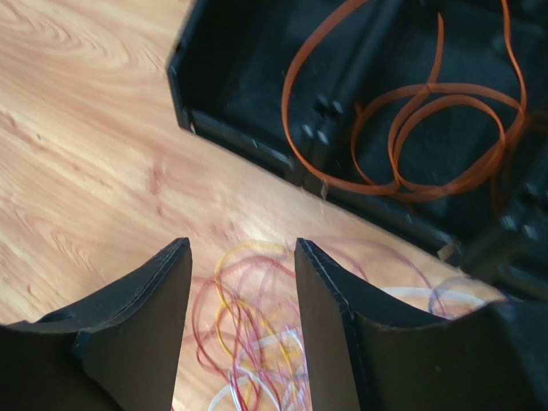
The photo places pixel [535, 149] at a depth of 259 millimeters.
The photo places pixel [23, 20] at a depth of 394 millimeters.
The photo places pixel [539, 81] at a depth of 266 millimeters.
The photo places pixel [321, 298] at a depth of 96 millimeters.
